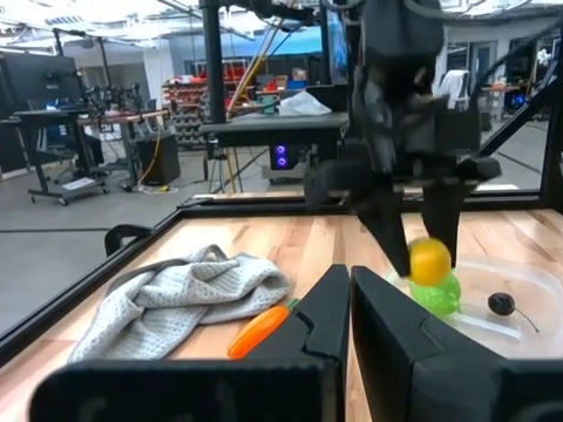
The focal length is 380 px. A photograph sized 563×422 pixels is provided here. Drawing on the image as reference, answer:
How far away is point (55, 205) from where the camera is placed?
3563 millimetres

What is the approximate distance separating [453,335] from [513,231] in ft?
2.002

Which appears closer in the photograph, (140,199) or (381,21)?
(381,21)

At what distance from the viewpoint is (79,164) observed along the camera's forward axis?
3814 millimetres

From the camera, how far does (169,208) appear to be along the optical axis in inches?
124.31

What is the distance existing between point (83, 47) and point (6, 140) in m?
1.293

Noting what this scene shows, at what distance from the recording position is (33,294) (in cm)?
203.3

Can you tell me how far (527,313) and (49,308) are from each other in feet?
1.765

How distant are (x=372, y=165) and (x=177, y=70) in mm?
4769

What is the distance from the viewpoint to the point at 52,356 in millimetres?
406

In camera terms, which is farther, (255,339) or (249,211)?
(249,211)

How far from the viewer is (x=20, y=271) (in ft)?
7.671

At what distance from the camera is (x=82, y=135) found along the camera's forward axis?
3.749 m

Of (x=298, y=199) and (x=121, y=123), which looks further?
(x=121, y=123)

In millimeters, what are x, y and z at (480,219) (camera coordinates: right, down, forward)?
(345, 15, 631)

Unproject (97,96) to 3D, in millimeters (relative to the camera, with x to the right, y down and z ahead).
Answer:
(-1752, -1099, 3809)

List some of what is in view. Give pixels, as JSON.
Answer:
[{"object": "carrot", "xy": [258, 332]}]

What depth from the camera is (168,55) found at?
14.954 ft
